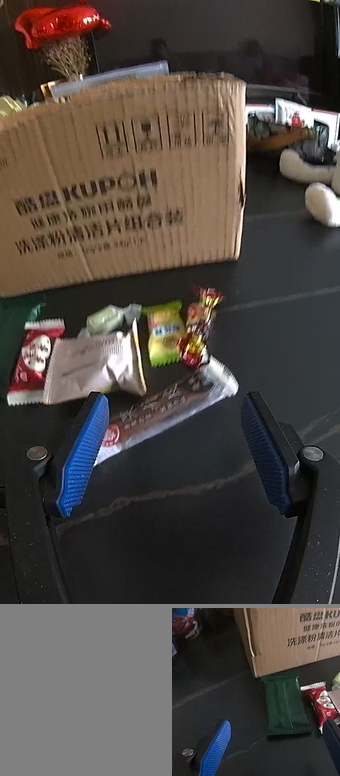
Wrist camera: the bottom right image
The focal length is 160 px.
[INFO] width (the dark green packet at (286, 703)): 4.6 cm
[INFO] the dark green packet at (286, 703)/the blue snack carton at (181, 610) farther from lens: the blue snack carton
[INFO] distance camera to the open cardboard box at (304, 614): 18.0 cm
